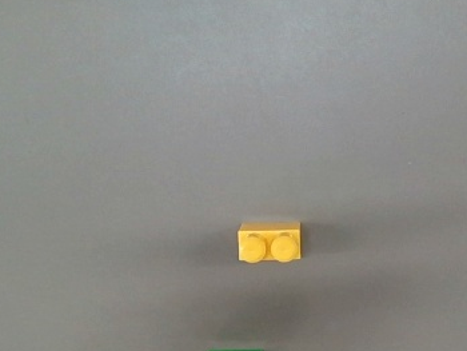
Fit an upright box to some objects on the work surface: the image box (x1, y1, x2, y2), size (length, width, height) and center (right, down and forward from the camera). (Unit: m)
- yellow toy brick: [238, 222, 302, 263]; [0.062, 0.033, 0.049]; [0.037, 0.065, 0.524] m

